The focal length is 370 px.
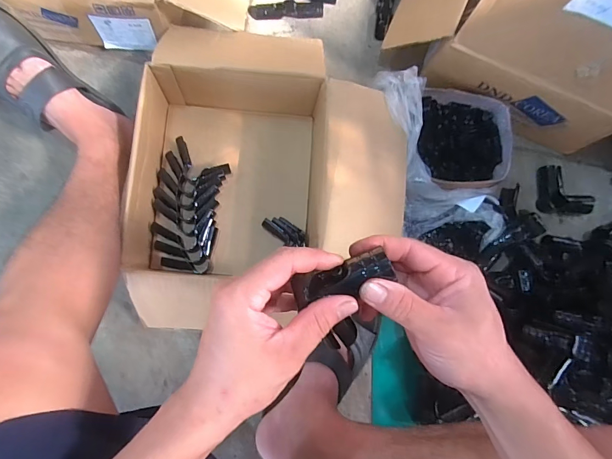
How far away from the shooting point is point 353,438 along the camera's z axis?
1.531ft

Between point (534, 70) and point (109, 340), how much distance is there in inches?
32.06

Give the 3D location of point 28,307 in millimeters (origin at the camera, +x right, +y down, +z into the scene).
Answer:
(-258, 72, 316)

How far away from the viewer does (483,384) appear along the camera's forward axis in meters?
0.28

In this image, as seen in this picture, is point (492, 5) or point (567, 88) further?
point (567, 88)

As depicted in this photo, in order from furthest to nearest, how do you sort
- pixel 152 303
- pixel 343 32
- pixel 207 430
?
pixel 343 32 → pixel 152 303 → pixel 207 430

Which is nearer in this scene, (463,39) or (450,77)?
(463,39)

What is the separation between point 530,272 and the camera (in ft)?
2.09

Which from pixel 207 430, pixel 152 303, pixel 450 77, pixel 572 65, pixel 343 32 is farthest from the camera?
pixel 343 32

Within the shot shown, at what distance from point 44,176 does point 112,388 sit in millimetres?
395

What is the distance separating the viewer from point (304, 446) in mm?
482

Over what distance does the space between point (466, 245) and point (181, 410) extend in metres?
0.57

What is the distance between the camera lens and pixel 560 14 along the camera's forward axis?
1.757ft

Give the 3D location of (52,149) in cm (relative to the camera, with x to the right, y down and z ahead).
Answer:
(-46.2, -14.7, 62.6)

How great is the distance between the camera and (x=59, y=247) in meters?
0.38

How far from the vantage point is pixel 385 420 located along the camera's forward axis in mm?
633

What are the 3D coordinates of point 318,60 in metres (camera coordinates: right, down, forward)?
(0.019, -0.283, 0.621)

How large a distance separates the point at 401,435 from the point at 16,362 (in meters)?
0.41

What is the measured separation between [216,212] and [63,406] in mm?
388

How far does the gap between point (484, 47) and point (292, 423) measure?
0.63 meters

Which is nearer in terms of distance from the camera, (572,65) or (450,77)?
(572,65)

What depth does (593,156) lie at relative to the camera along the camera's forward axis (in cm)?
75.8

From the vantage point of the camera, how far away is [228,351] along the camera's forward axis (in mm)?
247
